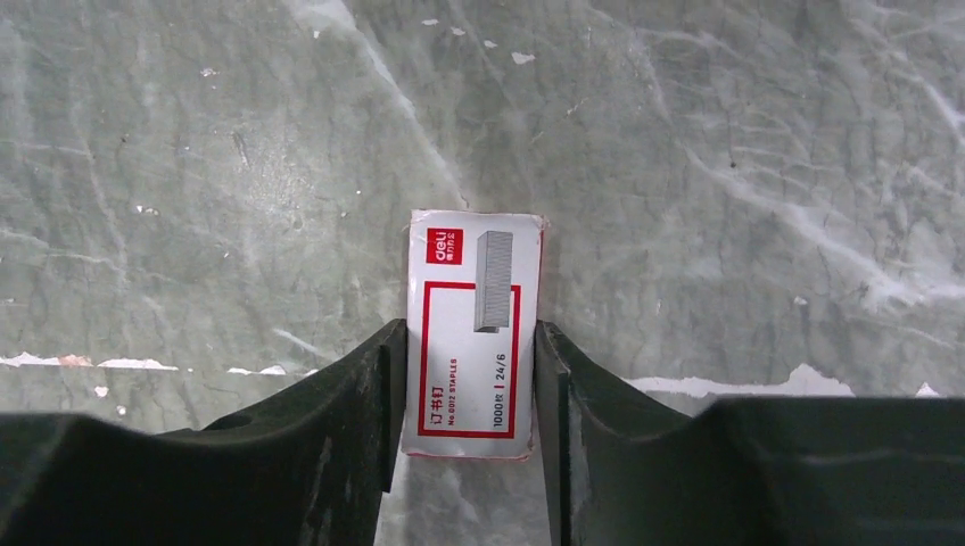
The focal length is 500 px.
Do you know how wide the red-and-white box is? 35 mm wide.
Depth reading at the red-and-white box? I'd estimate 139 mm.
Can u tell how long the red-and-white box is About 68 mm, I think.
